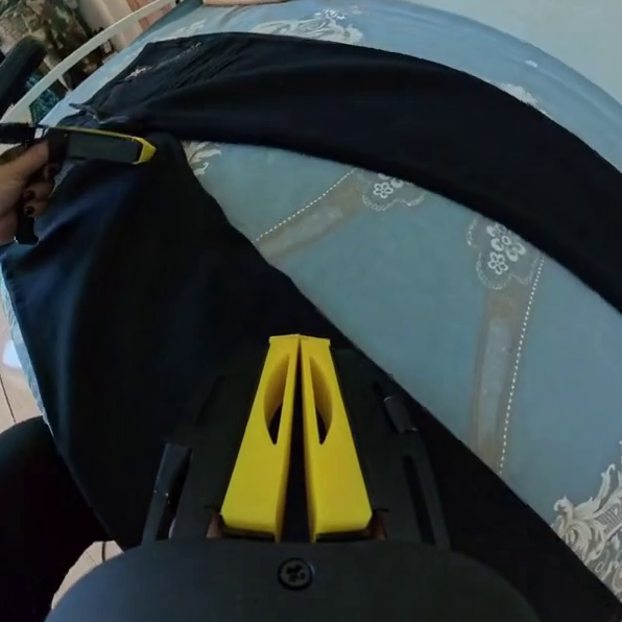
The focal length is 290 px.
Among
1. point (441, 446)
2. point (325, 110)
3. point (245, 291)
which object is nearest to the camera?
point (441, 446)

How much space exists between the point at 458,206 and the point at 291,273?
162 millimetres

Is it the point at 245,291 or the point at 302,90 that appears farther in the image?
the point at 302,90

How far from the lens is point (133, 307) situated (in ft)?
0.71

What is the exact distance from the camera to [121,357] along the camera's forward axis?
0.659ft

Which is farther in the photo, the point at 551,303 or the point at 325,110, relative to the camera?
the point at 325,110

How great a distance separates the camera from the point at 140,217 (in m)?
0.25

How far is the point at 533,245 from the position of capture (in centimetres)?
21.8

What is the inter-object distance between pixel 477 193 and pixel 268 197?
0.636 ft

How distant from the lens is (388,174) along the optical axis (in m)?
0.26

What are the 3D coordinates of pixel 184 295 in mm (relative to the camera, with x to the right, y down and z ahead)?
(-100, -14, 218)

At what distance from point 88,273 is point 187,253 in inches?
4.22

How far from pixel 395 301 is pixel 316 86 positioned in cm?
29.8

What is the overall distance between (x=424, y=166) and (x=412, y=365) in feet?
0.62

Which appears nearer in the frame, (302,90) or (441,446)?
(441,446)

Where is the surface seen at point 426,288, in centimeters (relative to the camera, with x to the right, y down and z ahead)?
(8.8, -1.8, 21.4)

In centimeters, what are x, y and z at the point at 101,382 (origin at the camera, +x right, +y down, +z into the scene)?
(-16.9, 5.3, 19.3)

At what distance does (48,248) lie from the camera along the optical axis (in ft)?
0.83

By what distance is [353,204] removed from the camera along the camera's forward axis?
9.85 inches

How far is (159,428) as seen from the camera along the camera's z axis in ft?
0.60

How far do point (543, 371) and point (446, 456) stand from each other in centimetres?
10.4

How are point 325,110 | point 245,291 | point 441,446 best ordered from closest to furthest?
point 441,446, point 245,291, point 325,110

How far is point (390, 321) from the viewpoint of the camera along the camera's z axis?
208 millimetres
